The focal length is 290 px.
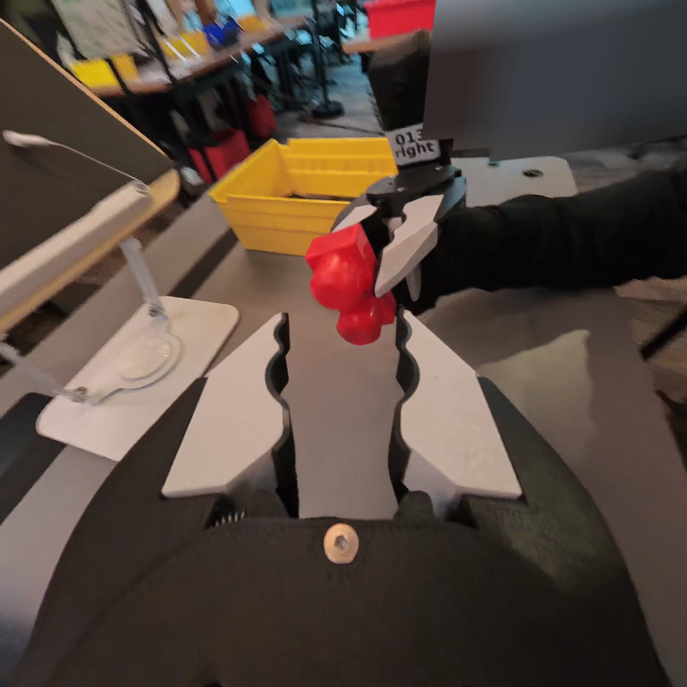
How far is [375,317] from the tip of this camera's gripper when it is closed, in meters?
0.024

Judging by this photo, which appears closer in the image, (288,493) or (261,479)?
(261,479)

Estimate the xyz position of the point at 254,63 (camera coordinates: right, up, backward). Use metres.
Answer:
(-0.958, 3.005, -3.093)

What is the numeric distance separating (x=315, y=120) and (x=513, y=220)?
3.880m

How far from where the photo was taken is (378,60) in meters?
0.194

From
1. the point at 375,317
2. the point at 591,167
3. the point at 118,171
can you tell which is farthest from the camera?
the point at 591,167

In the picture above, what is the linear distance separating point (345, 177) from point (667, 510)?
0.593 m

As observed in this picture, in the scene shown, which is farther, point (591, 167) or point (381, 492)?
point (591, 167)

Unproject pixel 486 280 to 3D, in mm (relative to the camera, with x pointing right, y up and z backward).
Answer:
(150, 66, -301)

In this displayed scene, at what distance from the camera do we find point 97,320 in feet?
1.446

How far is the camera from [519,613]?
0.137 feet

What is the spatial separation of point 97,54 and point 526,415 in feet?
4.707

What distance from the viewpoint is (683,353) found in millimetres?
1042

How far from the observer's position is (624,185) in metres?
0.309

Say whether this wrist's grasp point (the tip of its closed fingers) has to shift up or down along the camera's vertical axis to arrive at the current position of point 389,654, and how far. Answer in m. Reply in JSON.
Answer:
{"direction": "down", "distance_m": 0.057}

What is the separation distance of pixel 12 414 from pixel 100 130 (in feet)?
1.133

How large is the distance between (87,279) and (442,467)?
2411mm

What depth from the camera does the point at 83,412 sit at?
1.103 ft

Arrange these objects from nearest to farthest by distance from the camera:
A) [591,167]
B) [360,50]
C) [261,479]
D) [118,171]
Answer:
[261,479] < [118,171] < [360,50] < [591,167]

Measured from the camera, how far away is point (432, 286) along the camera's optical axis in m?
0.263

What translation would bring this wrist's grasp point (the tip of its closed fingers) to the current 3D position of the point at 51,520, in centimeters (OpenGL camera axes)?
(-27.3, -18.1, -11.8)

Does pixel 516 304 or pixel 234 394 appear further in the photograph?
pixel 516 304

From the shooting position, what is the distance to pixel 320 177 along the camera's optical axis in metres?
0.555

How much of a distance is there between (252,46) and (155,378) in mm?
3075

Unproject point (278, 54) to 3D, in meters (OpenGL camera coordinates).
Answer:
(-0.707, 3.161, -3.157)

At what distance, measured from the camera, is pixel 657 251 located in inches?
12.09

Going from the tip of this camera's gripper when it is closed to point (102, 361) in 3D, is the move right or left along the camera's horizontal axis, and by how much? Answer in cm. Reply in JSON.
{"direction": "left", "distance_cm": 31.8}
